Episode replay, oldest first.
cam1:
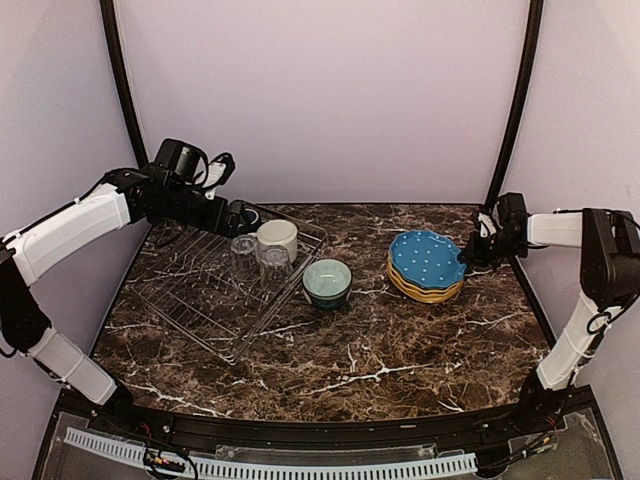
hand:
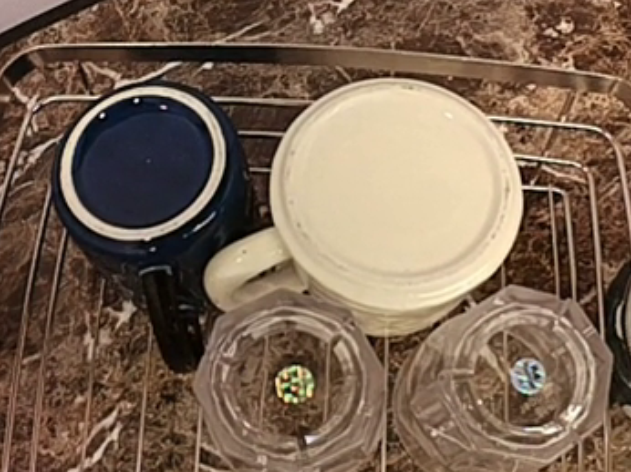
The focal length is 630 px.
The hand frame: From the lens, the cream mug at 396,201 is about 239mm away.
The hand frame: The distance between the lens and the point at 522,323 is 217mm.
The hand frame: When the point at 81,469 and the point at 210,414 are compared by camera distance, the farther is the point at 81,469.
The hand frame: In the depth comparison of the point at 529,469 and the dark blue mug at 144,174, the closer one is the point at 529,469.
